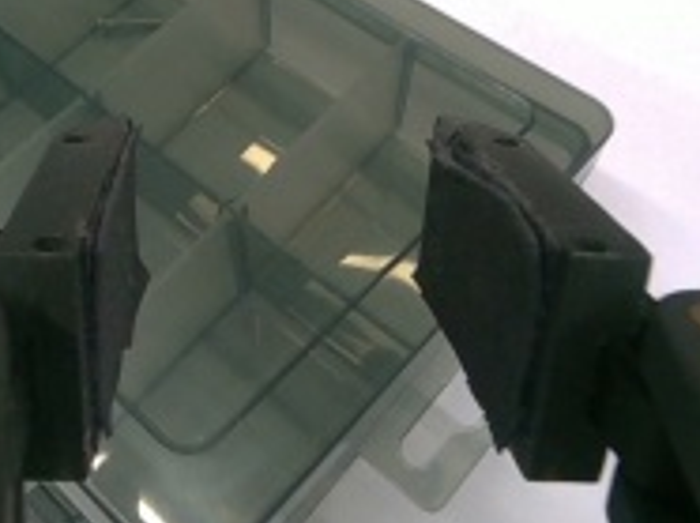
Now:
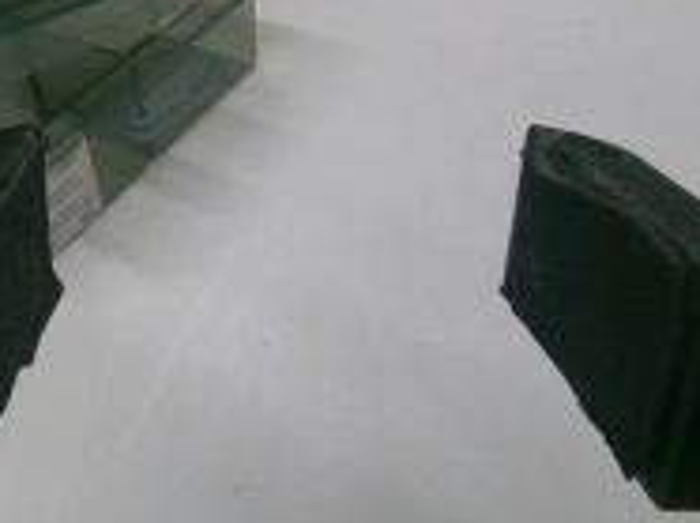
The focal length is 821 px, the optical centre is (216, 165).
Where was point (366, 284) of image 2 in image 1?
out of view
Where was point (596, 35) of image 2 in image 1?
out of view
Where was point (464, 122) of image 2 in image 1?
out of view
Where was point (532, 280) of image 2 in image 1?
on the gripper
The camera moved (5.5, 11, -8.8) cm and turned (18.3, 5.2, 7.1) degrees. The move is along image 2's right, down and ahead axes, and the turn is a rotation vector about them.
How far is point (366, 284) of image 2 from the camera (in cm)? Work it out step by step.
Match in image 1: out of view, so can't triangulate
Estimated depth ≈ 21.3 cm
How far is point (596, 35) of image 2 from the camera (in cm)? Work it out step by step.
Match in image 1: out of view, so can't triangulate
Estimated depth ≈ 28.8 cm
